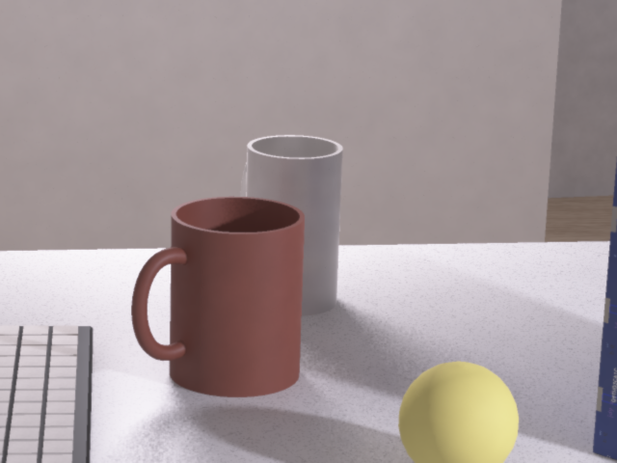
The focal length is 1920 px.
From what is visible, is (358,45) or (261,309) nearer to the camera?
(261,309)

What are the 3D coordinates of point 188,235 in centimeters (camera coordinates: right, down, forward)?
(-7.3, 0.3, 116.4)

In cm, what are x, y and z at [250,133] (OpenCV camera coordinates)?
(-8.1, -13.6, 267.1)

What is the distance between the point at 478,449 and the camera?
3.408 ft

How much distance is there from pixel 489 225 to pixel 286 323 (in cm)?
160.8

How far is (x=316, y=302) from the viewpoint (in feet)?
4.37

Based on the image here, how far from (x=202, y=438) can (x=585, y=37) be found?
298.7cm

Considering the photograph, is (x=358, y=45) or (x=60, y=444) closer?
(x=60, y=444)

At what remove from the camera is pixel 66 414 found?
3.627 ft

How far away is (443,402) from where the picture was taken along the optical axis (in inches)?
40.93

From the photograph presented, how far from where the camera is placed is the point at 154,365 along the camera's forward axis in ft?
4.04

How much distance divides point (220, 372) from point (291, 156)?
235mm

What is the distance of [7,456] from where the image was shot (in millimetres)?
1043

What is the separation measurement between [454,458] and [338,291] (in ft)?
1.17

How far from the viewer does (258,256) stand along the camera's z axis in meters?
1.16

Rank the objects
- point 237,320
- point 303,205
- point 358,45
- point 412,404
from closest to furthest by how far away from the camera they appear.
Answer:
point 412,404 → point 237,320 → point 303,205 → point 358,45

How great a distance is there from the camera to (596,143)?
4.07 meters

